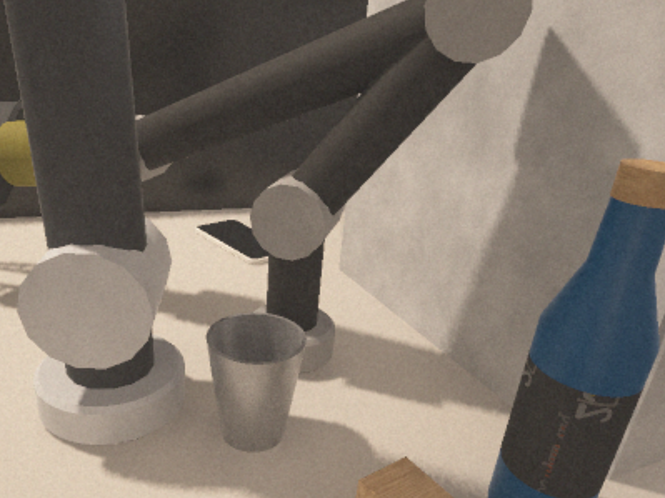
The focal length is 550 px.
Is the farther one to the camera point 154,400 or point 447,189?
point 447,189

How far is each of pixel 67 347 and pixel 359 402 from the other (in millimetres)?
237

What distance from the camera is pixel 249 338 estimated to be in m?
0.41

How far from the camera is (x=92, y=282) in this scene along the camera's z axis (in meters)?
0.33

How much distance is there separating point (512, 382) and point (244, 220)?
511 mm

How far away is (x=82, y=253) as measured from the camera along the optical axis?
0.33 metres

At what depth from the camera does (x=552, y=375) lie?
12.27 inches

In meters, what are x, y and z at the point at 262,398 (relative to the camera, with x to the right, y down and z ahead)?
(-0.048, 0.102, 0.363)

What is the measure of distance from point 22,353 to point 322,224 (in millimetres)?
300

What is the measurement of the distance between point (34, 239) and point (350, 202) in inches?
17.12

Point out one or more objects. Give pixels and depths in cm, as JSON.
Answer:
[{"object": "phone", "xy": [235, 240], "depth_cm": 75.5}, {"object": "cup", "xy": [254, 385], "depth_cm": 35.5}, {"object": "bottle", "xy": [587, 365], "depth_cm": 29.8}]

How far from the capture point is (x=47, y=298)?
334 mm

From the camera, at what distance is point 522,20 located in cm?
35.5

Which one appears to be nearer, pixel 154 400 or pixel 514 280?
pixel 154 400

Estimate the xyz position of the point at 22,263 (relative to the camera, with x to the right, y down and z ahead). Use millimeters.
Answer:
(-383, 18, 640)

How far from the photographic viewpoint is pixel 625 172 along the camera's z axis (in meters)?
0.28

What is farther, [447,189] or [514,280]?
[447,189]

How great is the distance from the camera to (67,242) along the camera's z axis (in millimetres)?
338
